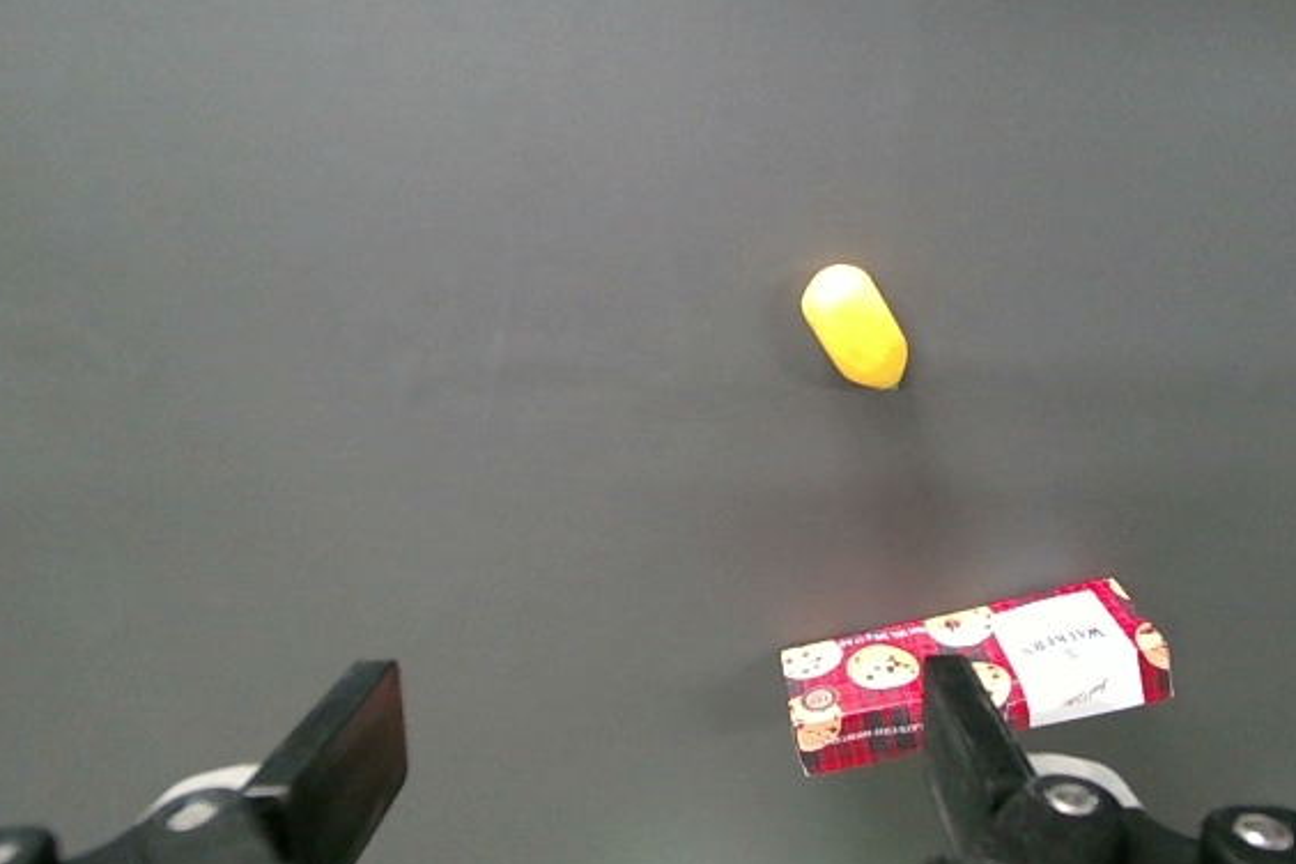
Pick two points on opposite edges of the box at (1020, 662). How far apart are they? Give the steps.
True size ≈ 25.2 cm
Endpoints: (788, 713), (1159, 633)
Size in pixels = √((1159 − 788)² + (713 − 633)²) = 380 px
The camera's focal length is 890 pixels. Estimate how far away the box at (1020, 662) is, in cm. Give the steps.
Distance from the camera = focal length × true size / size in pixels = 890 × 25.2 / 380 = 59.0 cm
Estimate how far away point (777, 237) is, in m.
0.568
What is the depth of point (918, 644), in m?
0.624
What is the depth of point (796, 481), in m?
0.603
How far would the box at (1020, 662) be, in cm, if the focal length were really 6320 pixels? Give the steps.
Distance from the camera = focal length × true size / size in pixels = 6320 × 25.2 / 380 = 419.1 cm
